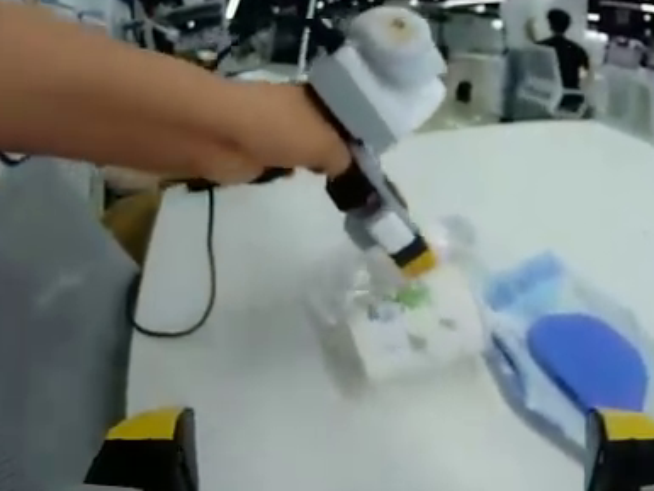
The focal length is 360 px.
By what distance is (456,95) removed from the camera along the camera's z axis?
4.619 metres

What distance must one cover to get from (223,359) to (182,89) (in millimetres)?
201

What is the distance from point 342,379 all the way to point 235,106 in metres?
0.188

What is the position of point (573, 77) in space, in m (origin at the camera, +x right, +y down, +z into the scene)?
(1.882, -1.382, 2.141)

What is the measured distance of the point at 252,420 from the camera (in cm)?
22.0

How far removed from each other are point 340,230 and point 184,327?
0.685ft

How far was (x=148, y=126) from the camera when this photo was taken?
16.5 cm

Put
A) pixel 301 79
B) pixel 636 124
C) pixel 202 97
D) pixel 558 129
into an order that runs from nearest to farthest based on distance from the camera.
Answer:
pixel 202 97
pixel 301 79
pixel 558 129
pixel 636 124

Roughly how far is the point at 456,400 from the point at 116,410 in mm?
271

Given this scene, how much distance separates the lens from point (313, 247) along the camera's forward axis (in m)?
0.399

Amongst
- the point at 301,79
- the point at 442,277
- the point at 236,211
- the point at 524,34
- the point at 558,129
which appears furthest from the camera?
the point at 524,34

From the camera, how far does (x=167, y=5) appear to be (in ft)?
11.189

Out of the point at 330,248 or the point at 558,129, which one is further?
the point at 558,129

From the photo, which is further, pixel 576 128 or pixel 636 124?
pixel 636 124

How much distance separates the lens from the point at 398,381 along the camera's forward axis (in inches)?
9.21

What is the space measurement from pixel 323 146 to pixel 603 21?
3.761 metres

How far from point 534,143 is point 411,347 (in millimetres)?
663

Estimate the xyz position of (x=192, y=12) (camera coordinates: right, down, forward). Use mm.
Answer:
(-1693, -2691, 3388)

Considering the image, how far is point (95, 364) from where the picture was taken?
257 millimetres

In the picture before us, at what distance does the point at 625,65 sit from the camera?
2.102 m

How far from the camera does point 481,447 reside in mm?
178

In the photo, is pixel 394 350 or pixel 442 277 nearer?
pixel 394 350

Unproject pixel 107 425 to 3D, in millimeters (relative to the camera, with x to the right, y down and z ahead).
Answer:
(-185, 140, 227)
